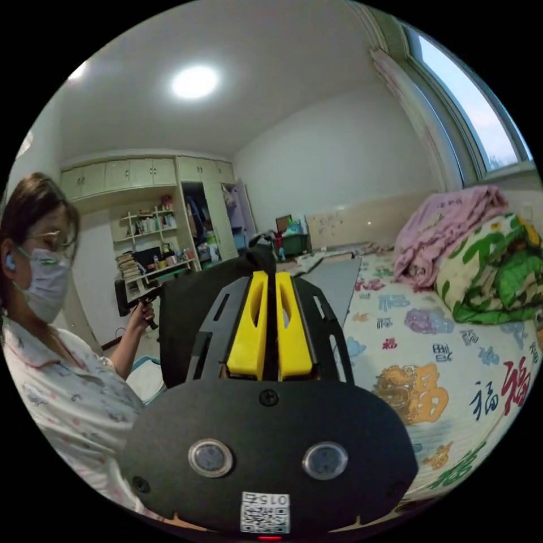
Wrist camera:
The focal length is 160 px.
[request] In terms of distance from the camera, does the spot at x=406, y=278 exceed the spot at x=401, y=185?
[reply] No.
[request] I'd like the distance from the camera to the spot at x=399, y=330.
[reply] 63 cm.
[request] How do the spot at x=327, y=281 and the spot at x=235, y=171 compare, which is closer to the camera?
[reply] The spot at x=327, y=281.
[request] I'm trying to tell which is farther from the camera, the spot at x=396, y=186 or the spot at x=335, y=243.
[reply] The spot at x=335, y=243.
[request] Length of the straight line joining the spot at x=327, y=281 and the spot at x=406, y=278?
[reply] 78 cm.
